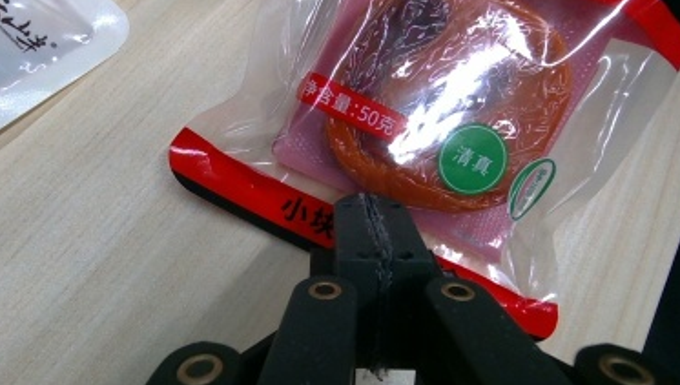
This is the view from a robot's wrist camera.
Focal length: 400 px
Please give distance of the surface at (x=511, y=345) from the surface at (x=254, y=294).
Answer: Estimated: 71 mm.
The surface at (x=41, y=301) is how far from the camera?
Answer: The depth is 97 mm.
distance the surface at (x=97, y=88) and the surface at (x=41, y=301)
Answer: 60 mm
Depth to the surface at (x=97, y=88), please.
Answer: I'd say 114 mm.
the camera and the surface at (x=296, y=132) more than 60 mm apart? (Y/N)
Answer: Y.
